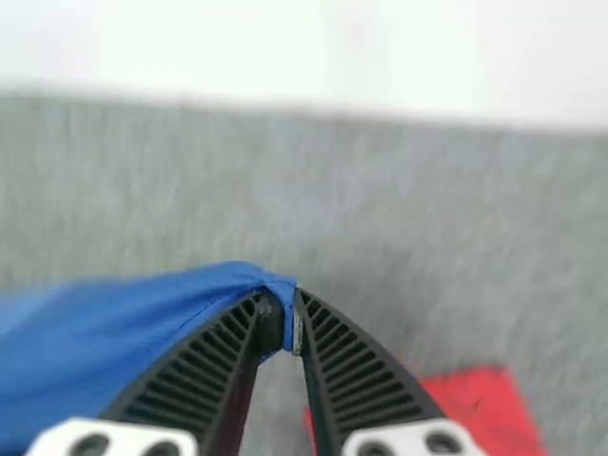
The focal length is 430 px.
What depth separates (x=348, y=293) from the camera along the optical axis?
1.036 feet

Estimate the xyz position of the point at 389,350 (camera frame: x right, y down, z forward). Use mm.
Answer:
(53, 85, 298)

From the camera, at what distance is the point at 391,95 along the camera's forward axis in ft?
1.322

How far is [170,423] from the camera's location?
81 millimetres

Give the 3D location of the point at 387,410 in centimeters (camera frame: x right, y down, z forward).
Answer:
(1.4, 3.6, 8.4)

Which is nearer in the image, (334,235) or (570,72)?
(334,235)

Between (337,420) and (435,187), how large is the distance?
1.069 ft

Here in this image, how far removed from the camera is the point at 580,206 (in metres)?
0.403

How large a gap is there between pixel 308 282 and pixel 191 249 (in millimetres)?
89

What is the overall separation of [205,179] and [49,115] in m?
0.141

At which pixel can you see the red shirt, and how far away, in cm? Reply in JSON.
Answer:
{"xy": [465, 404], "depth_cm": 26.7}

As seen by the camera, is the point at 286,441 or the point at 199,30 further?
the point at 199,30

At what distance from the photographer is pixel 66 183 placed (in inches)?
12.76

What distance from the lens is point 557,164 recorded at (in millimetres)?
426

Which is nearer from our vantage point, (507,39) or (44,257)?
(44,257)

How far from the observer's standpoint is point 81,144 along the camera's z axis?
34.5 centimetres

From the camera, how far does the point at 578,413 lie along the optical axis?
29.6 cm

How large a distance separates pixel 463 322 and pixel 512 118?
23.5 cm
